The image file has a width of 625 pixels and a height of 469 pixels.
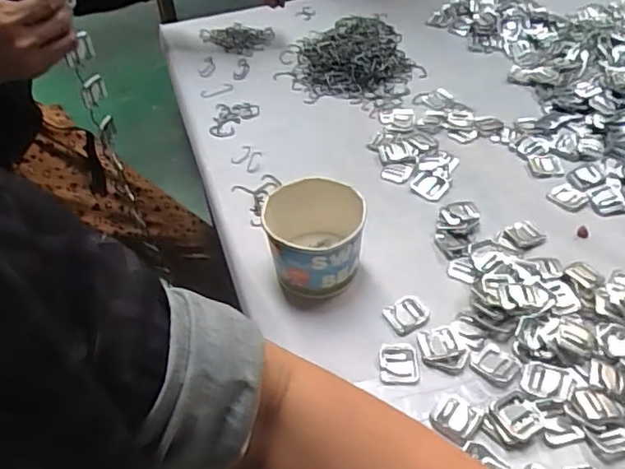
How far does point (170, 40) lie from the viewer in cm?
90.1

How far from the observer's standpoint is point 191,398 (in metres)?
0.28

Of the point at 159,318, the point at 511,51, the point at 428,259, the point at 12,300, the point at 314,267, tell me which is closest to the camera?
the point at 12,300

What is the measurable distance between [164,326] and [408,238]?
1.185 feet

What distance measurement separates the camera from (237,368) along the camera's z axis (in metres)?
0.30

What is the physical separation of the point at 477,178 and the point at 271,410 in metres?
0.41

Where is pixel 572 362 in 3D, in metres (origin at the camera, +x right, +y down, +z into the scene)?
(0.212, 0.104, 0.482)

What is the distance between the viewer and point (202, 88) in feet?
2.65

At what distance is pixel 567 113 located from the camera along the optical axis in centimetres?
71.3

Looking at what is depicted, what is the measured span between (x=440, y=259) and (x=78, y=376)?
40.8 cm

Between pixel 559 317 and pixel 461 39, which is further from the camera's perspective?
pixel 461 39

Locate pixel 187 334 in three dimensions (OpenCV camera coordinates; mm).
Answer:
(-61, 49, 289)

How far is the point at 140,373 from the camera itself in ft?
0.88

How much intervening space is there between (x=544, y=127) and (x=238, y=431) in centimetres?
55.3

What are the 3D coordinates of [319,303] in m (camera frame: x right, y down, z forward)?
(0.006, 0.064, 0.550)

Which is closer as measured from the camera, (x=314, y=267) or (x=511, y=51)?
(x=314, y=267)

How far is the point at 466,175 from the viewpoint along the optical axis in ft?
2.17

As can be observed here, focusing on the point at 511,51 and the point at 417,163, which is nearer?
the point at 417,163

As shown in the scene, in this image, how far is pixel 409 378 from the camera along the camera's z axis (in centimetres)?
48.5

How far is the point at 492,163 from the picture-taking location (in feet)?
2.23

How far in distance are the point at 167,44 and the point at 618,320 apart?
0.72m

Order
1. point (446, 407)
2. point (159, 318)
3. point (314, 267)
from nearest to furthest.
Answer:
1. point (159, 318)
2. point (446, 407)
3. point (314, 267)

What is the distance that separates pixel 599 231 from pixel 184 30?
2.153ft
